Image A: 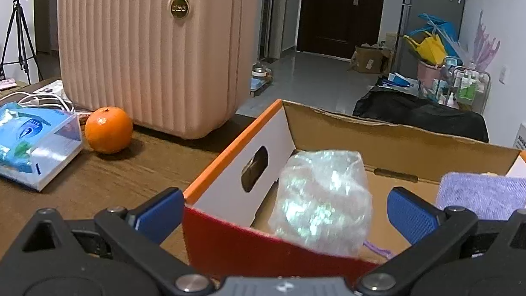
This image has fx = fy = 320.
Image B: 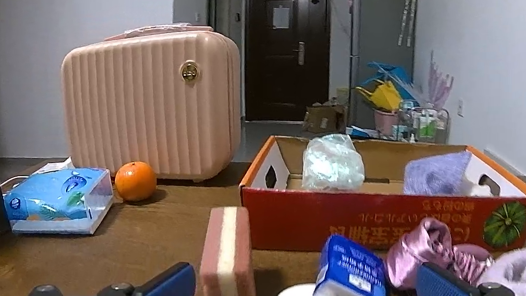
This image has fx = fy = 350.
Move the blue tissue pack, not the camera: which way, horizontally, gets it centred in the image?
Left.
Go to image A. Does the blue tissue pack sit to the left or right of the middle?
Left.
